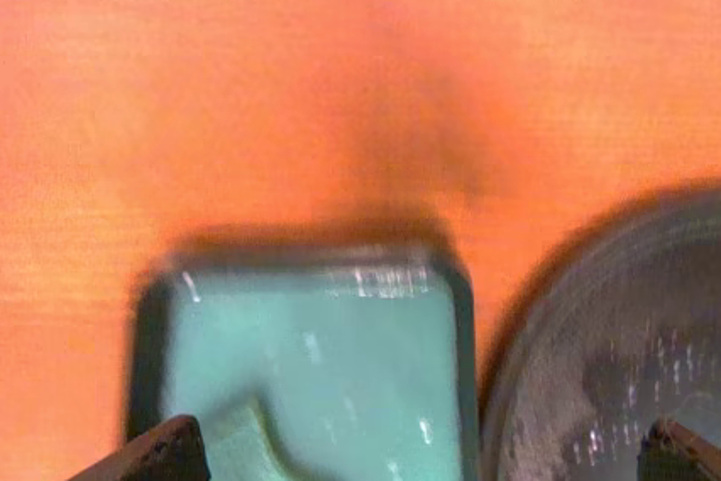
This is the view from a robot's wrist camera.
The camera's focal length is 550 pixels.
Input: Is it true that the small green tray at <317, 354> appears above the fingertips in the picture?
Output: Yes.
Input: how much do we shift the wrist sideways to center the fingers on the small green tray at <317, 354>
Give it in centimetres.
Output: I'd say 6.3 centimetres to the left.
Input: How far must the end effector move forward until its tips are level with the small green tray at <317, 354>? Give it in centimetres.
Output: It's 19.6 centimetres.
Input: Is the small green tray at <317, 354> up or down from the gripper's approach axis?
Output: The gripper should go down.
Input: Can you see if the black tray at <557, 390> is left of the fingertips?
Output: no
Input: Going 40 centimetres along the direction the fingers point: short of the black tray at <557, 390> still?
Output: no
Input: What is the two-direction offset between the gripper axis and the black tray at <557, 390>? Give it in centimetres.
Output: Move the gripper 7.9 centimetres to the right and 14.1 centimetres down.
